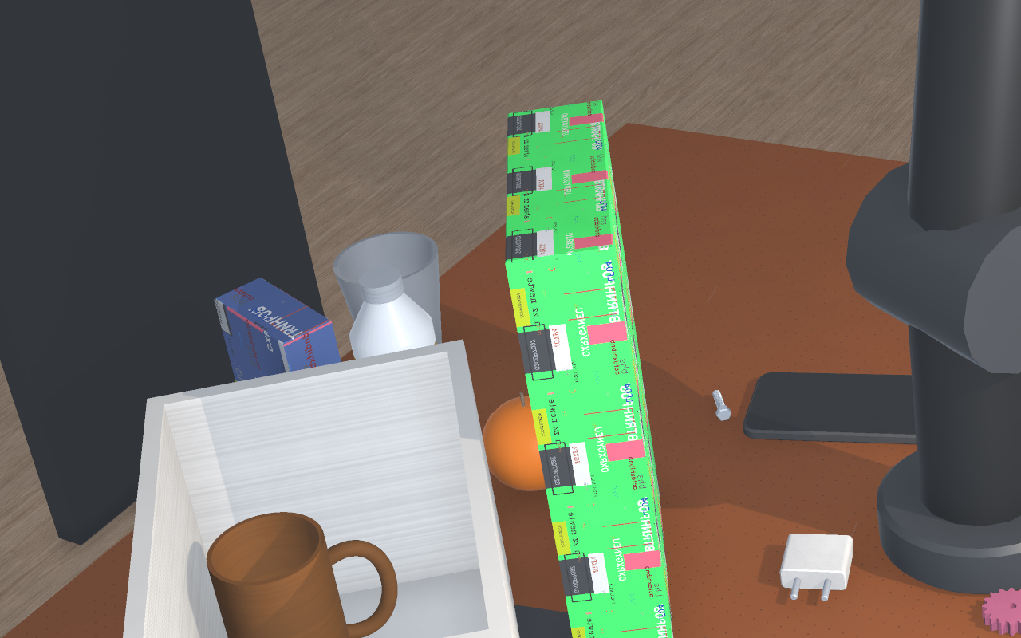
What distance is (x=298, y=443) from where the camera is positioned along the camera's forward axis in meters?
1.291

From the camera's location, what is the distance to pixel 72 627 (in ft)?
4.510

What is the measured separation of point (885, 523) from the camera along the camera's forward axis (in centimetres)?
128.3

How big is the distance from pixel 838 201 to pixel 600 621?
0.613 meters

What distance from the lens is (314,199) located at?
3932 mm

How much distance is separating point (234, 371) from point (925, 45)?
0.508 meters

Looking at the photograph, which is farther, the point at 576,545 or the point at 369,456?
the point at 369,456

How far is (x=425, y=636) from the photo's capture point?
51.18 inches

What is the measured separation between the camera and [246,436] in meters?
1.285

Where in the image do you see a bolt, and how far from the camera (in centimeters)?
[721,407], 146.4 centimeters

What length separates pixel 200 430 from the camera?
4.198 feet

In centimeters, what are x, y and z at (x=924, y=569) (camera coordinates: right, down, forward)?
(25.5, 15.4, 126.3)

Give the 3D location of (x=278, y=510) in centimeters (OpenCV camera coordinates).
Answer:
(-14.8, 12.3, 131.5)

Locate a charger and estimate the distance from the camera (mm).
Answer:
(816, 563), 1284 mm

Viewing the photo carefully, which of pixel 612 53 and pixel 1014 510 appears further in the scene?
pixel 612 53

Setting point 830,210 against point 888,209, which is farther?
point 830,210

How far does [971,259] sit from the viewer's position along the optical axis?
1145mm

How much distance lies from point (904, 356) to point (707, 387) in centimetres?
14.5

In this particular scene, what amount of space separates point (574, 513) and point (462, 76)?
10.544 ft
